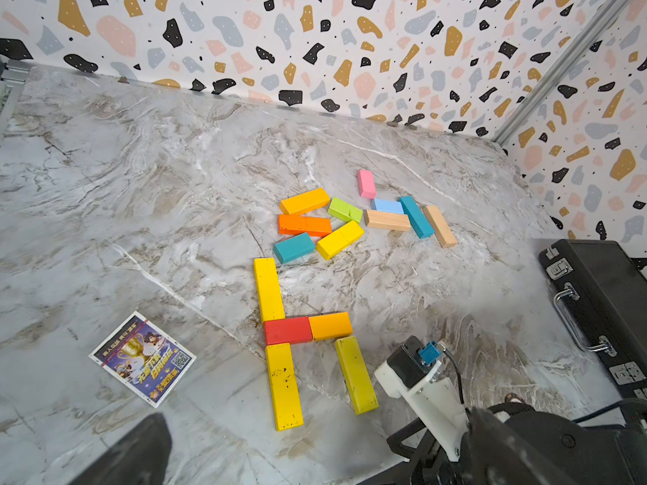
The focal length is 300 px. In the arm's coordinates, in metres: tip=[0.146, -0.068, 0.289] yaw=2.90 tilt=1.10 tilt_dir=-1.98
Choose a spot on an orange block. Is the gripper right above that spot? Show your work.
Orange block: pixel (294, 224)
Spot straight below the gripper: (233, 465)
Gap right in the picture ≈ 0.048 m
Gap up in the picture ≈ 0.302 m
Picture right, in the arm's axes = (cos(yaw), sin(yaw)) = (cos(2.90), sin(2.90)) = (-0.971, 0.239)
Picture up, in the arm's axes = (-sin(yaw), cos(yaw)) = (-0.239, -0.971)
Move = gap right × picture right + gap up × picture up = 0.048 × (-0.971, 0.239) + 0.302 × (-0.239, -0.971) = (-0.119, -0.282) m
New position = tip + move = (0.146, -0.068) + (-0.119, -0.282) = (0.027, -0.350) m
Distance to move = √((-0.119)² + (-0.282)²) = 0.306 m
Lined up (within 0.02 m)? 0.306 ≥ 0.02, so no
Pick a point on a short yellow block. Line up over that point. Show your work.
Short yellow block: pixel (363, 398)
Spot straight below the gripper: (233, 465)
Gap right in the picture ≈ 0.147 m
Gap up in the picture ≈ 0.065 m
Picture right, in the arm's axes = (cos(yaw), sin(yaw)) = (cos(2.90), sin(2.90)) = (-0.971, 0.239)
Picture up, in the arm's axes = (-sin(yaw), cos(yaw)) = (-0.239, -0.971)
Move = gap right × picture right + gap up × picture up = 0.147 × (-0.971, 0.239) + 0.065 × (-0.239, -0.971) = (-0.158, -0.028) m
New position = tip + move = (0.146, -0.068) + (-0.158, -0.028) = (-0.012, -0.096) m
Distance to move = √((-0.158)² + (-0.028)²) = 0.160 m
Lined up before the move (within 0.02 m)? 0.160 ≥ 0.02, so no
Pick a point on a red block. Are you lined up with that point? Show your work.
Red block: pixel (285, 331)
Spot straight below the gripper: (233, 465)
Gap right in the picture ≈ 0.043 m
Gap up in the picture ≈ 0.134 m
Picture right, in the arm's axes = (cos(yaw), sin(yaw)) = (cos(2.90), sin(2.90)) = (-0.971, 0.239)
Picture up, in the arm's axes = (-sin(yaw), cos(yaw)) = (-0.239, -0.971)
Move = gap right × picture right + gap up × picture up = 0.043 × (-0.971, 0.239) + 0.134 × (-0.239, -0.971) = (-0.074, -0.120) m
New position = tip + move = (0.146, -0.068) + (-0.074, -0.120) = (0.072, -0.188) m
Distance to move = √((-0.074)² + (-0.120)²) = 0.141 m
Lined up (within 0.02 m)? 0.141 ≥ 0.02, so no
